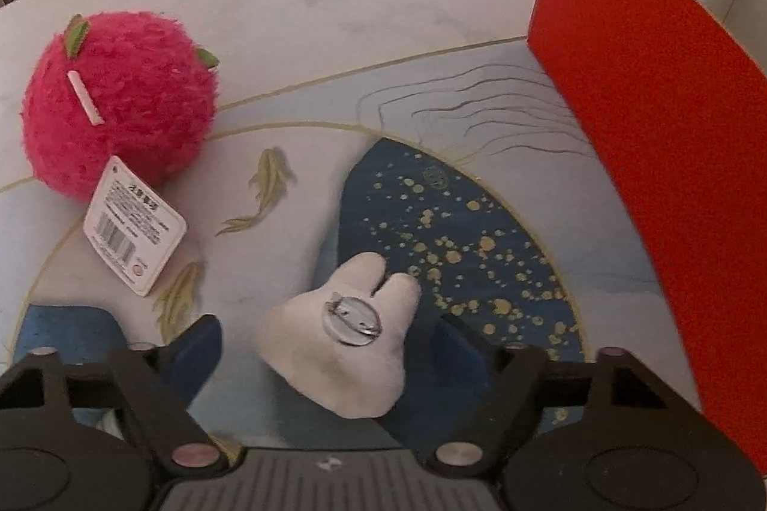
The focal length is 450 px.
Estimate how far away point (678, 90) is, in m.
0.136
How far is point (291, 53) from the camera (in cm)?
26.3
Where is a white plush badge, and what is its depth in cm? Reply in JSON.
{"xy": [342, 334], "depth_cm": 13.4}
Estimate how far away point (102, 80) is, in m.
0.153
